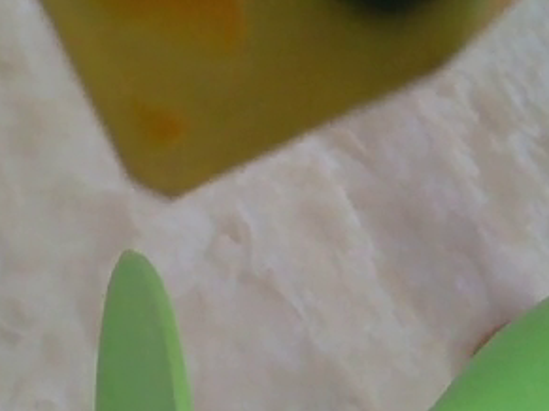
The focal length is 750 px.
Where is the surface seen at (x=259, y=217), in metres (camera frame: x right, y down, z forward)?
(-0.007, 0.006, 0.322)

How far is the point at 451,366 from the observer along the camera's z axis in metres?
0.35

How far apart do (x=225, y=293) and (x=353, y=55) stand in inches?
10.35

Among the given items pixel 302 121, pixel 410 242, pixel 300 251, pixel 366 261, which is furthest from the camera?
pixel 410 242

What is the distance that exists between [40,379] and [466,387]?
0.467ft

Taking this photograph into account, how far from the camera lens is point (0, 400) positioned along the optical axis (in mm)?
218

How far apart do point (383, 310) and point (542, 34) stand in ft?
1.11

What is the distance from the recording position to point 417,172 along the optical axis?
408 mm

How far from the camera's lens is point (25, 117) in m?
0.27

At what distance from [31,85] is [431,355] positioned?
0.21 metres

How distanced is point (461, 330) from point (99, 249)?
189 mm

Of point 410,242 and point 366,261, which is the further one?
point 410,242

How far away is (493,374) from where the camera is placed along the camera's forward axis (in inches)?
5.52

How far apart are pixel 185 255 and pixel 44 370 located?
0.08m

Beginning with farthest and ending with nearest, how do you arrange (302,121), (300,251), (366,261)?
1. (366,261)
2. (300,251)
3. (302,121)

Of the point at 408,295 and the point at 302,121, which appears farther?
the point at 408,295

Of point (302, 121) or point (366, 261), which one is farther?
point (366, 261)

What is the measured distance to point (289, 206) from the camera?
33.7 cm

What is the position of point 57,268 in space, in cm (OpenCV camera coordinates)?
(-7.6, 2.2, 25.1)

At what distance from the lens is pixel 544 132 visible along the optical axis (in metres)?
0.52

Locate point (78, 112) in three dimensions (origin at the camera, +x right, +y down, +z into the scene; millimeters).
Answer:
(-78, -37, 289)

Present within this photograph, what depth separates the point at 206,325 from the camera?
278 millimetres

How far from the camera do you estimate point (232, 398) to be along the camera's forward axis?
270 millimetres
